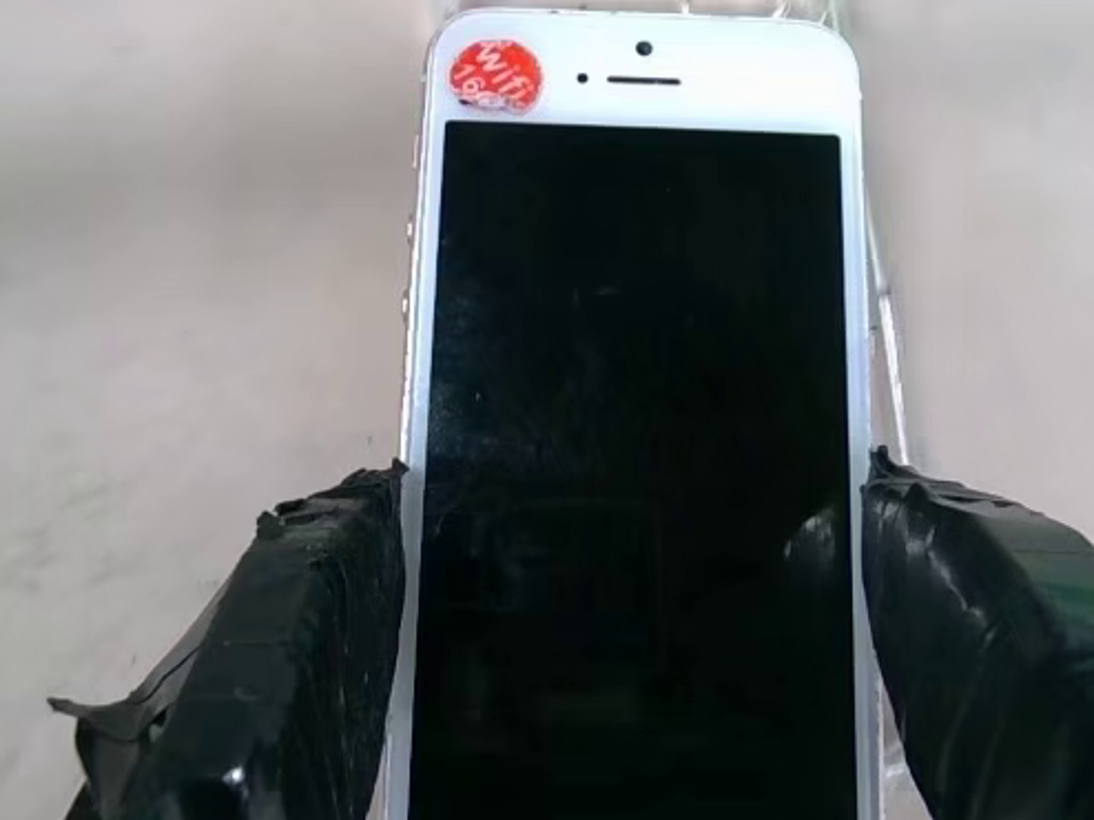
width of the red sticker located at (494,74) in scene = 1.2 centimeters
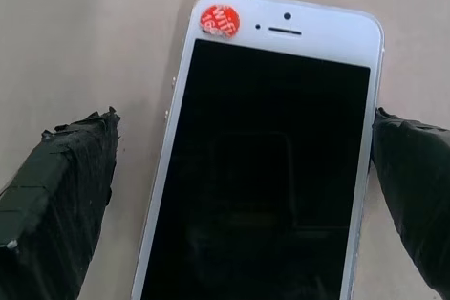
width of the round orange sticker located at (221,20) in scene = 1.1 centimeters
